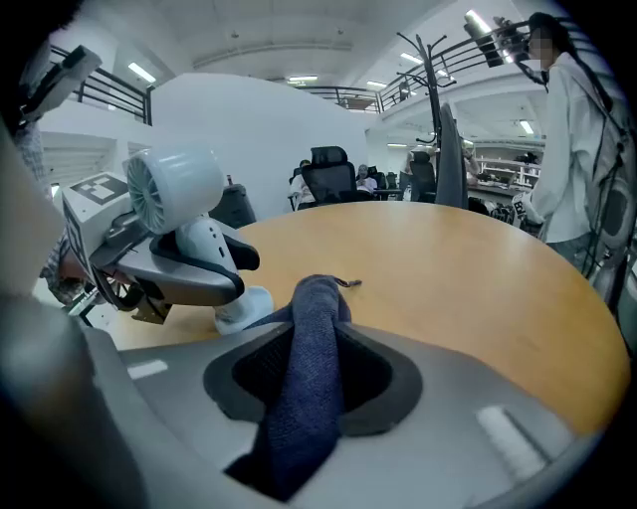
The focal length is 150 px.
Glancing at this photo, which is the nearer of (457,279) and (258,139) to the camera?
(457,279)

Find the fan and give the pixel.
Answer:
(184,195)

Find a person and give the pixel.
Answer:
(568, 139)

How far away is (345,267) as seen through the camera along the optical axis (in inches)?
8.31

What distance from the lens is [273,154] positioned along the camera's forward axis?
82.81 inches

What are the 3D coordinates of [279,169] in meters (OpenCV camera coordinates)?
(-0.636, -1.311, 2.220)

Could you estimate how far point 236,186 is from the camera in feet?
5.48

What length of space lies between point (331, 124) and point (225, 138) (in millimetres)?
1773

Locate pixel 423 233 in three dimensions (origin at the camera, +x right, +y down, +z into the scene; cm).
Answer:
(21.3, -3.5, 26.8)

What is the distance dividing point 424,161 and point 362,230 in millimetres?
1903

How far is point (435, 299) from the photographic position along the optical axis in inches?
4.96

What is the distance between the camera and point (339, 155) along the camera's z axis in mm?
1118

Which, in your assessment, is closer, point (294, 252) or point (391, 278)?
point (391, 278)

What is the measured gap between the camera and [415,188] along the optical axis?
63.25 inches

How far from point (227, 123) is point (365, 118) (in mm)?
3474

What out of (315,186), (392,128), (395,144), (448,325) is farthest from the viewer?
(395,144)

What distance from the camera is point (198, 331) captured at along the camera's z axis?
14.0 cm

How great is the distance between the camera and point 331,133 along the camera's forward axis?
2231 millimetres

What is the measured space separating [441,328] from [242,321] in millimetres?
177

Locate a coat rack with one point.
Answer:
(438, 109)

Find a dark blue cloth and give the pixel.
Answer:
(308, 367)
